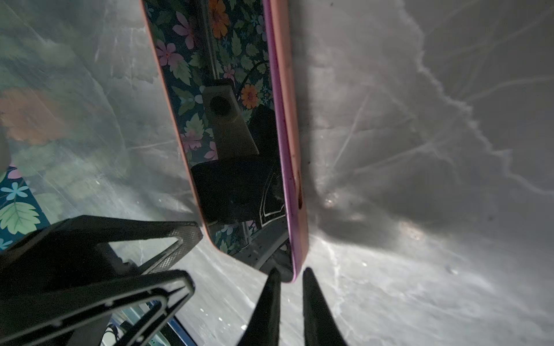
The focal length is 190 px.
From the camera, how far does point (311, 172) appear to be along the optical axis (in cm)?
9.4

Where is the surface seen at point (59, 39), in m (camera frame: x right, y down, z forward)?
(-0.173, -0.090, 0.146)

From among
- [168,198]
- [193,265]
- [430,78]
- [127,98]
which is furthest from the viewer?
[193,265]

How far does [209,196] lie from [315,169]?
0.211ft

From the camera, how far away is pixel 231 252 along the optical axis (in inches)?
4.84

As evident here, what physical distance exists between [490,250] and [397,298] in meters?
0.047

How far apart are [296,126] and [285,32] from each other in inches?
1.27

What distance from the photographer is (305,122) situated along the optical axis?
8.6 cm

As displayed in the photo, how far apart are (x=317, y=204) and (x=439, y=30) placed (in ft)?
0.249

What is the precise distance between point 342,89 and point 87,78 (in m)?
0.192

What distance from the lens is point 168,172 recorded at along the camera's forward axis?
146 millimetres

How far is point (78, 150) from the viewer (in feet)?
0.665

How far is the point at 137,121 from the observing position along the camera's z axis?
5.50 inches

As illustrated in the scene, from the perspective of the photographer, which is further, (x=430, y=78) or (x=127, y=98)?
(x=127, y=98)

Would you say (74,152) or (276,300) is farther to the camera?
(74,152)

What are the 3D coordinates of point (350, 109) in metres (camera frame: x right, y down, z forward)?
(0.024, -0.022, 0.076)

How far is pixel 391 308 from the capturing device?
0.336 feet

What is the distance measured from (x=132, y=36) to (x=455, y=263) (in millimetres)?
196

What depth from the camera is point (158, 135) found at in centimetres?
13.5

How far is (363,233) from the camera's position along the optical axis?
94 millimetres

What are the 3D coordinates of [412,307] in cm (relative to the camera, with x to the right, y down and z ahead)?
(6.1, 6.6, 9.7)

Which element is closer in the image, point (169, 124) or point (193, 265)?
point (169, 124)

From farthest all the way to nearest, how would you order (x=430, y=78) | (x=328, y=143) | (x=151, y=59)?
(x=151, y=59), (x=328, y=143), (x=430, y=78)
